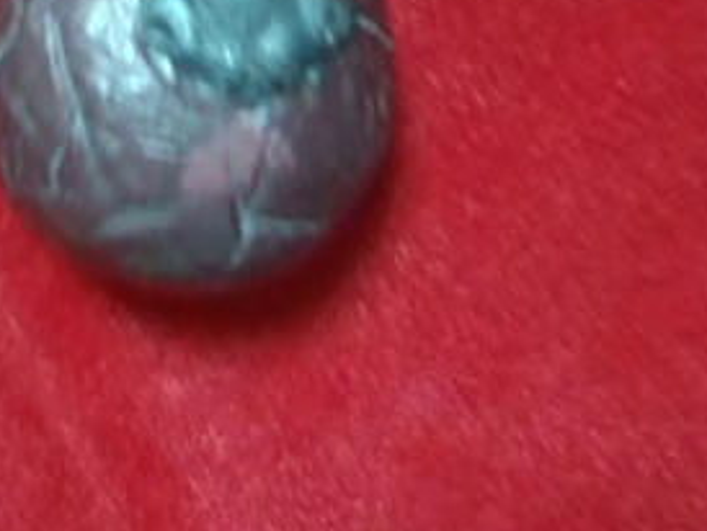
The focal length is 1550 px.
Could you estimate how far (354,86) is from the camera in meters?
0.21

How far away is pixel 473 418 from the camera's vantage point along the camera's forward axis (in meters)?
0.26

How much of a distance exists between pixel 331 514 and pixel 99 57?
0.10 meters

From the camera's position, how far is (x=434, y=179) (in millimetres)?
252

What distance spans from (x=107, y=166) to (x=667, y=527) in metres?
0.12

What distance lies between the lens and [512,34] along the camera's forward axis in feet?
0.81

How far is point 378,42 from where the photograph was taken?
0.699 ft

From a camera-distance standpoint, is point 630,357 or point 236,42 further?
point 630,357

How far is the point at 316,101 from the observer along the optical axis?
20.4 cm

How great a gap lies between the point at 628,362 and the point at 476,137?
4.6cm

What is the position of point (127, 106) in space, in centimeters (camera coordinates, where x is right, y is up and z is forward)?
(-2.9, 2.0, 19.7)

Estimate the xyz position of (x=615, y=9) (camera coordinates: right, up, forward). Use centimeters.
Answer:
(4.2, 4.1, 24.9)

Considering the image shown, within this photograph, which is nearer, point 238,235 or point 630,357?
point 238,235

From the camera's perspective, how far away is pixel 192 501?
0.26 m

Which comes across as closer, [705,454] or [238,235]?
[238,235]

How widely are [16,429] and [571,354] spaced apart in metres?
0.09

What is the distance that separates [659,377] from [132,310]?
88 mm

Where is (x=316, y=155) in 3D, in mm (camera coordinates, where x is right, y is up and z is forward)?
(-5, 15, 206)

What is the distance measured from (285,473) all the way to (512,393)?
40mm

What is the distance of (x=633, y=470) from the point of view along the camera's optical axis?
26.4cm

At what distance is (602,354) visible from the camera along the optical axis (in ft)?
0.85
